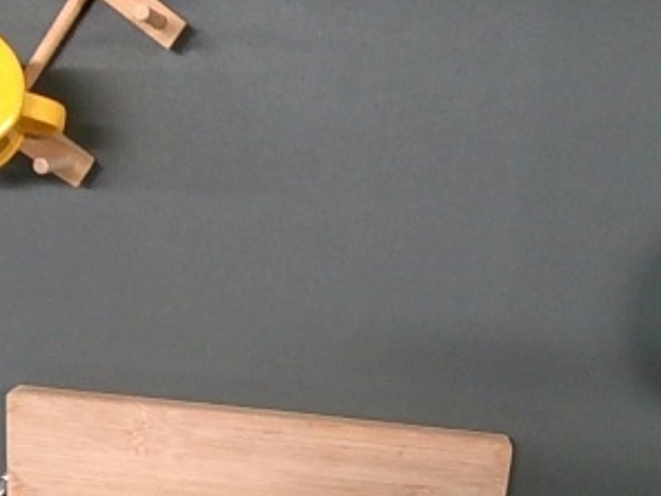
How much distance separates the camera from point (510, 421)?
546 mm or so.

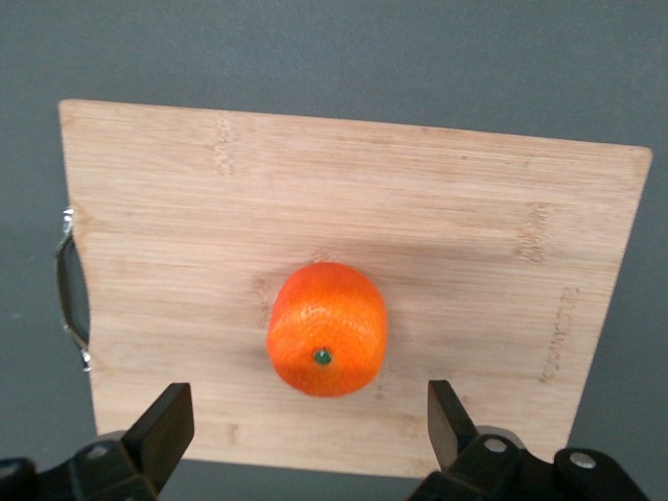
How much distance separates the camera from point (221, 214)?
235 mm or so.

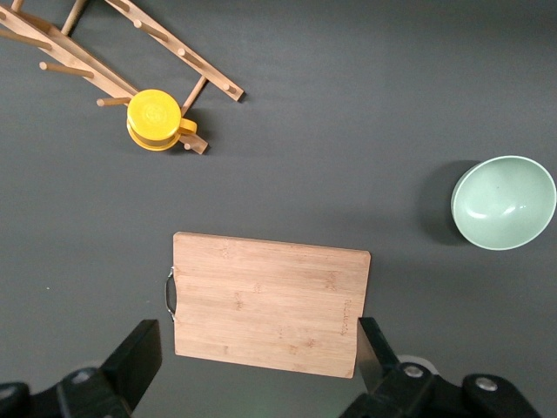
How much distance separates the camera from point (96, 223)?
594 mm or so.

